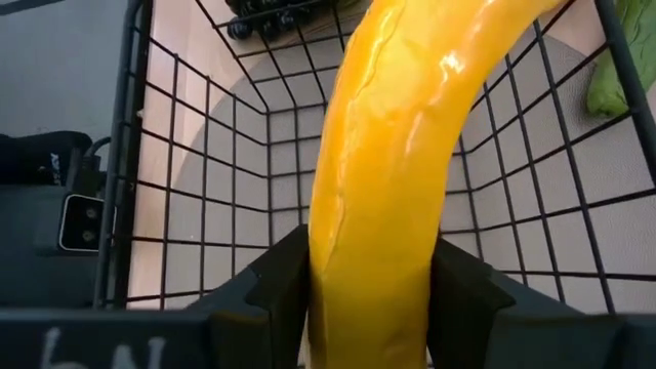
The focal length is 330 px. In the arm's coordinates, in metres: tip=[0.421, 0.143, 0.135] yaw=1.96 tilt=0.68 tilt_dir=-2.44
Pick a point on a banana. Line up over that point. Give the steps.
Banana: pixel (384, 163)
Going straight down, the gripper lands at: (359, 238)
Offset right in the image ≈ 0.012 m
Offset up in the image ≈ 0.011 m
Image right, in the arm's axes = (cos(yaw), sin(yaw)) = (cos(1.96), sin(1.96)) = (-0.379, 0.925)
Image up, in the arm's axes = (-sin(yaw), cos(yaw)) = (-0.925, -0.379)
Move = offset right * image right + offset up * image up = 0.012 * (-0.379, 0.925) + 0.011 * (-0.925, -0.379) = (-0.015, 0.007) m
Target = tip + move = (0.421, 0.143) + (-0.015, 0.007) = (0.406, 0.150) m
Length of the move = sqrt((-0.015)^2 + 0.007^2) = 0.017 m
Already lined up (within 0.02 m)? 0.017 < 0.02, so yes
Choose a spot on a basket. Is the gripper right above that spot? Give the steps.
Basket: pixel (205, 154)
Going straight down, the gripper lands at: (359, 238)
Offset right in the image ≈ -0.108 m
Offset up in the image ≈ 0.064 m
Image right, in the arm's axes = (cos(yaw), sin(yaw)) = (cos(1.96), sin(1.96)) = (-0.379, 0.925)
Image up, in the arm's axes = (-sin(yaw), cos(yaw)) = (-0.925, -0.379)
Move = offset right * image right + offset up * image up = -0.108 * (-0.379, 0.925) + 0.064 * (-0.925, -0.379) = (-0.018, -0.124) m
Target = tip + move = (0.421, 0.143) + (-0.018, -0.124) = (0.403, 0.019) m
Length of the move = sqrt((-0.018)^2 + (-0.124)^2) = 0.125 m
Lined up (within 0.02 m)? 0.125 >= 0.02, so no
